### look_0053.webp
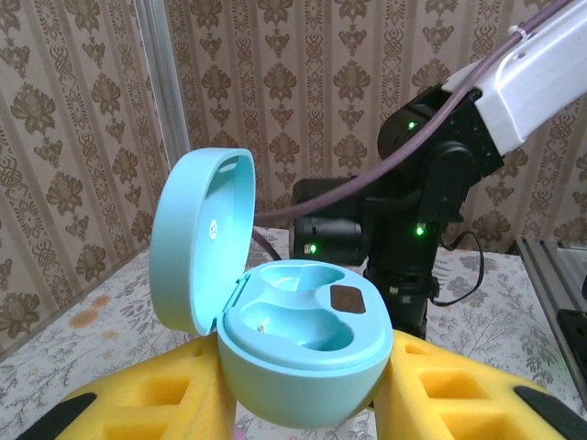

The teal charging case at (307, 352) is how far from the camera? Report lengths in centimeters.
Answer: 6.7 centimetres
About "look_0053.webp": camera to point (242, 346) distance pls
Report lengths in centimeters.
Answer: 7.0 centimetres
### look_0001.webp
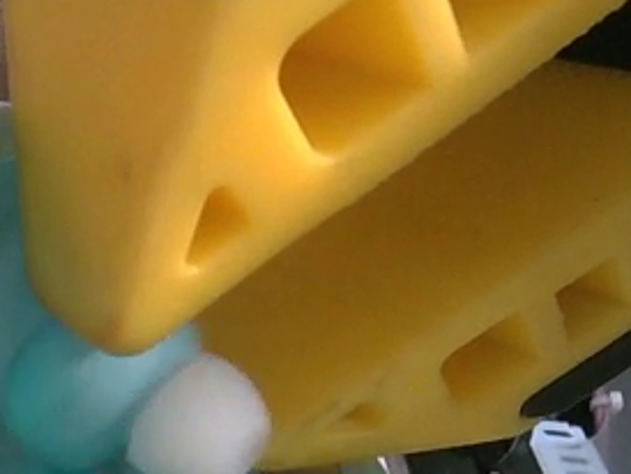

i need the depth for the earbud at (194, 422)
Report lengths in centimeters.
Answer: 7.5 centimetres
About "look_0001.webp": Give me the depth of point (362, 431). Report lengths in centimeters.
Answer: 8.7 centimetres
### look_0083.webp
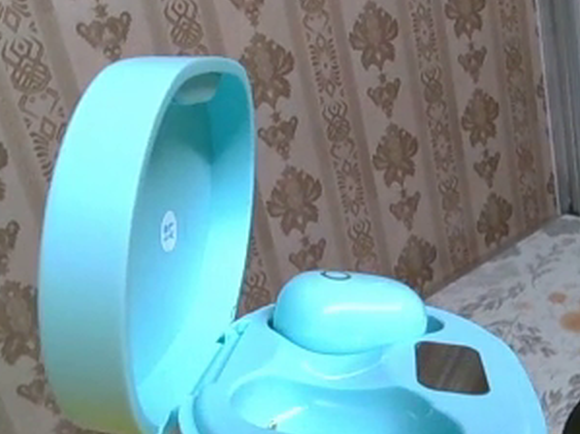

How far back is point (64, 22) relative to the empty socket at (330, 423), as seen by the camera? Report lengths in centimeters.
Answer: 53.7 centimetres
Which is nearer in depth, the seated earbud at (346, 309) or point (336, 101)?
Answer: the seated earbud at (346, 309)
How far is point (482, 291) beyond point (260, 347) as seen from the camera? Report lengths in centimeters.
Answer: 74.4 centimetres
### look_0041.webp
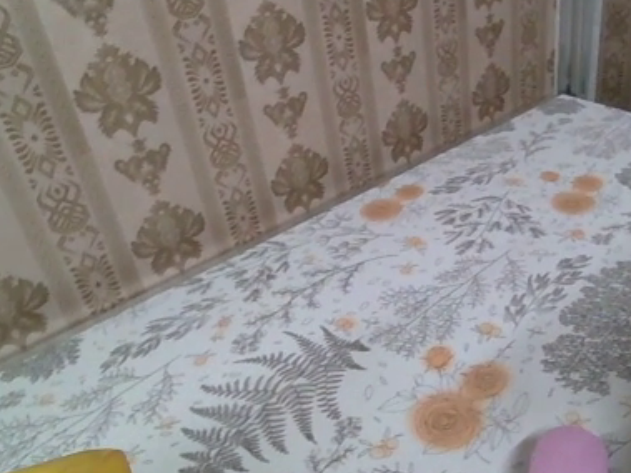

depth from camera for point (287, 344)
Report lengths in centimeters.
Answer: 48.9 centimetres
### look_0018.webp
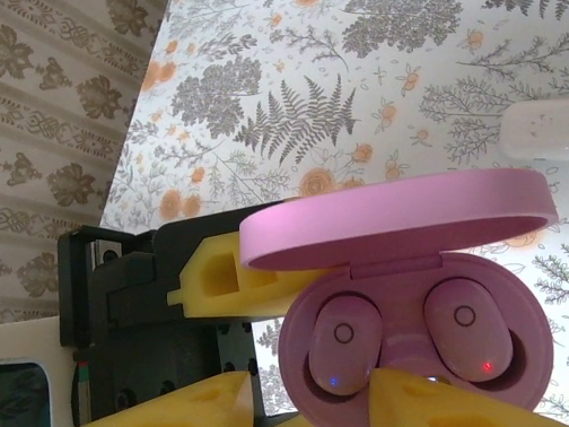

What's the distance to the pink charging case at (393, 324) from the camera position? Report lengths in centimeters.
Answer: 9.7 centimetres
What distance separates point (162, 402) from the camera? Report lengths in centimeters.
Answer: 7.7 centimetres
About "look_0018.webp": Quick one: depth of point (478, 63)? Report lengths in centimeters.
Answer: 36.7 centimetres
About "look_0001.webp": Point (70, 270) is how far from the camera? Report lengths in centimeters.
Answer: 6.8 centimetres
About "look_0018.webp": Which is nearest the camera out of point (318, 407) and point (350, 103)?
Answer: point (318, 407)
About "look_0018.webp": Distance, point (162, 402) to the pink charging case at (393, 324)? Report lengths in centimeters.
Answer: 5.0 centimetres
